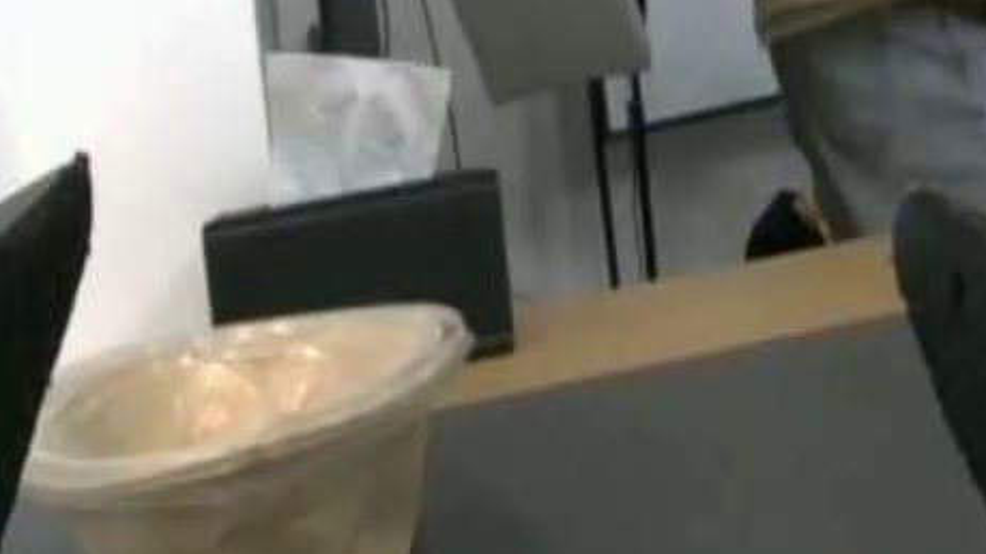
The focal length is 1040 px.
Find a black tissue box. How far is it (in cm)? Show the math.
Pixel: (357, 250)
Edges: (209, 290), (506, 259)
Apparent size = √((506 − 209)² + (290 − 259)²) = 299 px
True size ≈ 19.2 cm
Depth = focal length × true size ÷ apparent size = 1040 × 19.2 ÷ 299 = 66.8 cm
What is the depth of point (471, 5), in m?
2.291
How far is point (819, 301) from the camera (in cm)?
63.8
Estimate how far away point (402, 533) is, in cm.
31.4
